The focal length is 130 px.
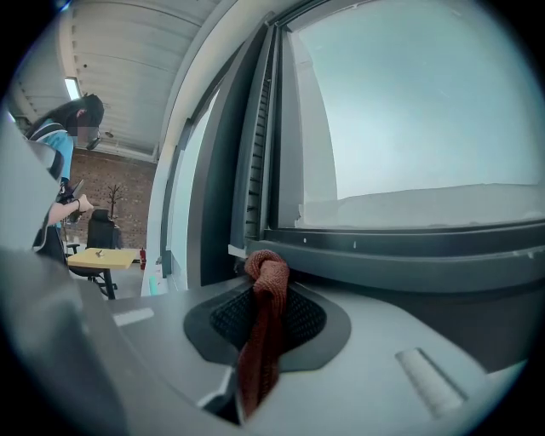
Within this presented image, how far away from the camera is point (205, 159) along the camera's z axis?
14.3 centimetres

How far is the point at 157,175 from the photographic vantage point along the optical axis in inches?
74.57

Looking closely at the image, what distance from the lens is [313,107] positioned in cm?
17.7

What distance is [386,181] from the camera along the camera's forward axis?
0.361ft

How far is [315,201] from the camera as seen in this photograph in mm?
165

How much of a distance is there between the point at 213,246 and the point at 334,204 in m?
0.149

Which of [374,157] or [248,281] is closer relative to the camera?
[248,281]

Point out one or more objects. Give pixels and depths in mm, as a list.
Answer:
- rust-red woven cloth [265,280]: 84 mm

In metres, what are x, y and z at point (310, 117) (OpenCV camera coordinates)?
(0.063, -0.160, 0.180)

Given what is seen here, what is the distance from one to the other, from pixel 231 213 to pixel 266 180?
0.053 m

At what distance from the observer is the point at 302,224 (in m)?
0.166

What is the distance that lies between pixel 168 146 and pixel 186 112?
1119 millimetres

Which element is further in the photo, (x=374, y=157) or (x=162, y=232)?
(x=162, y=232)

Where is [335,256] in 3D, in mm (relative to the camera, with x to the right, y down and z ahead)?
(37, 26, 68)

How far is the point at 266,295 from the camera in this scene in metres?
0.083

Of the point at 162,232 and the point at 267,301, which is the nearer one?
the point at 267,301

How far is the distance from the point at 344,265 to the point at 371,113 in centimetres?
19.1

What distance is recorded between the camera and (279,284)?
8.1 centimetres
